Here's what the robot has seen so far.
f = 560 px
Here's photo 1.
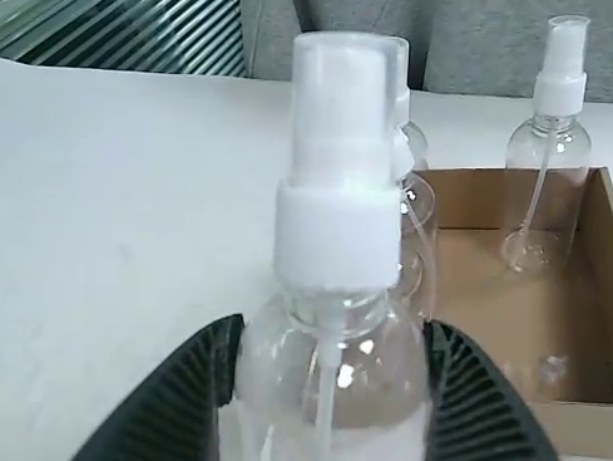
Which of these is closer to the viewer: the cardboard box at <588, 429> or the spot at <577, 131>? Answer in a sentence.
The cardboard box at <588, 429> is nearer.
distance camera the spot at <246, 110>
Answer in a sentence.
That's 56.0 cm.
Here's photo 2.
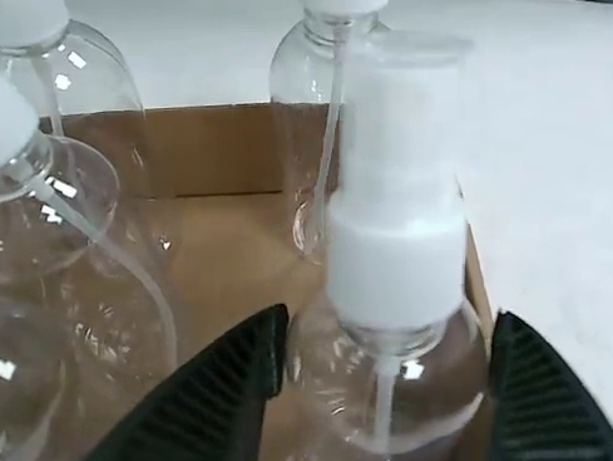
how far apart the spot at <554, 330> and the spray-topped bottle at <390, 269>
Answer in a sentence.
That's roughly 14.5 cm.
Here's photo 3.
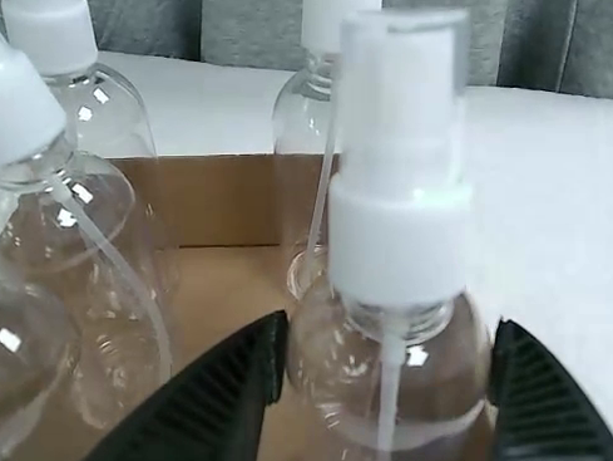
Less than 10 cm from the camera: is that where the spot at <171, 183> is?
nope
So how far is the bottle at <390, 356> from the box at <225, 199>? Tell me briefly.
approx 14.8 cm
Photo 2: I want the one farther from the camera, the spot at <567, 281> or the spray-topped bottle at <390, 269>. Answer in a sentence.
The spot at <567, 281> sits farther back.
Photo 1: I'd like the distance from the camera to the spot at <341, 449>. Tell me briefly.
12.2 cm, roughly.
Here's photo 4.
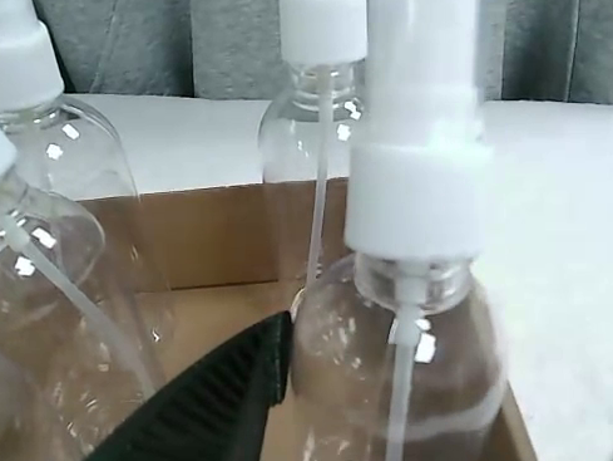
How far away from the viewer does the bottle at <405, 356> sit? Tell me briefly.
9.5 cm.
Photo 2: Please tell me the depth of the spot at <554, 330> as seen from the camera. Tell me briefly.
Approximately 20.6 cm.
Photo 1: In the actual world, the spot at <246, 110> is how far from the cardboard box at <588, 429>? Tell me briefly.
Roughly 42.3 cm.
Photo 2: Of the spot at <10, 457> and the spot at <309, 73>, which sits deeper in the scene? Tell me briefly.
the spot at <309, 73>
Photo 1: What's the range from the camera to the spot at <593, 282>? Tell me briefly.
Roughly 32.1 cm.
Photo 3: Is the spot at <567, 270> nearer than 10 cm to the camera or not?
nope
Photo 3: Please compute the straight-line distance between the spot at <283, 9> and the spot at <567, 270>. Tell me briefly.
Roughly 22.4 cm.
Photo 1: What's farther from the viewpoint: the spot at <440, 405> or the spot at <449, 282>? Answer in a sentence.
The farther one is the spot at <449, 282>.
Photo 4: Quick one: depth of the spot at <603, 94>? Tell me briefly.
Estimated at 32.2 cm.
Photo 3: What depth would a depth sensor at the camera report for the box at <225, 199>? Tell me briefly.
About 24.8 cm.
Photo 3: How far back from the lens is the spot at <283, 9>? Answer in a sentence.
The spot at <283, 9> sits about 34.8 cm away.
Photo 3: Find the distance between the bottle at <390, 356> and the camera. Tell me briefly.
11.5 cm from the camera.
